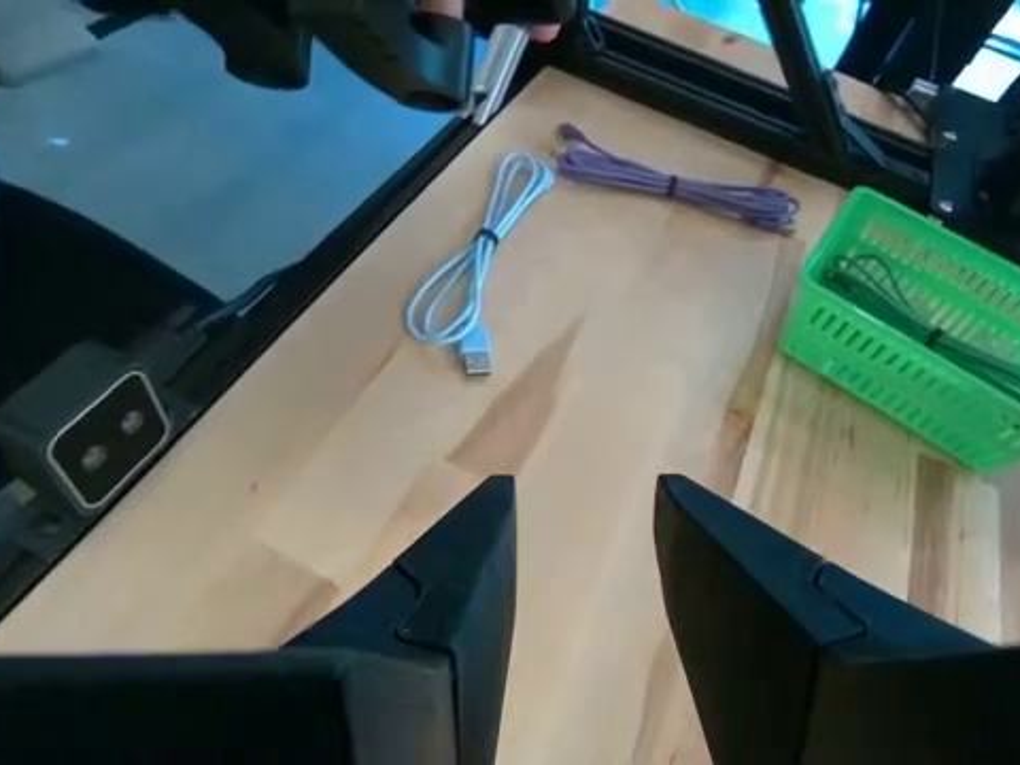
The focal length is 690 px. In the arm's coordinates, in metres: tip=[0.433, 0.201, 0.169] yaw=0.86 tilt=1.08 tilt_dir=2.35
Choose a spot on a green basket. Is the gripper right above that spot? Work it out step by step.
Green basket: pixel (980, 298)
Going straight down, the gripper lands at: (481, 761)
Offset right in the picture ≈ 0.273 m
Offset up in the picture ≈ 0.243 m
Picture right, in the arm's axes = (cos(yaw), sin(yaw)) = (cos(0.86), sin(0.86)) = (0.652, 0.758)
Picture up, in the arm's axes = (-sin(yaw), cos(yaw)) = (-0.758, 0.652)
Move = offset right × picture right + offset up × picture up = 0.273 × (0.652, 0.758) + 0.243 × (-0.758, 0.652) = (-0.006, 0.365) m
Goal = tip + move = (0.433, 0.201) + (-0.006, 0.365) = (0.427, 0.566) m
Length of the move = √((-0.006)² + 0.365²) = 0.365 m
Lined up (within 0.02 m)? 0.365 ≥ 0.02, so no
